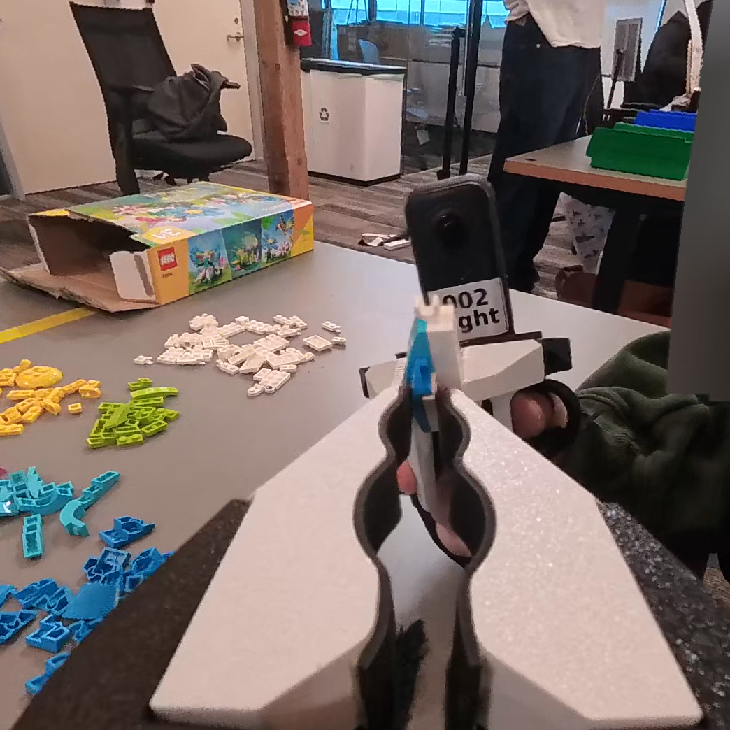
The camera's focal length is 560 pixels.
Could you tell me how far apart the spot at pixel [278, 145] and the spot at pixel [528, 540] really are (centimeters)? 401.7 centimetres
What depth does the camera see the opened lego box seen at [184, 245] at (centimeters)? 62.8 centimetres
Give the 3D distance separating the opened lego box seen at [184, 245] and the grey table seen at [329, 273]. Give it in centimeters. 17.4 centimetres
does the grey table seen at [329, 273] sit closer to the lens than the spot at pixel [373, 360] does No
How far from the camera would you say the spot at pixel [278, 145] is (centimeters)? 383.0 centimetres
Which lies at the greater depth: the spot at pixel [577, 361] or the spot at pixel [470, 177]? The spot at pixel [577, 361]
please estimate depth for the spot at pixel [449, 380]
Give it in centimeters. 14.3 centimetres
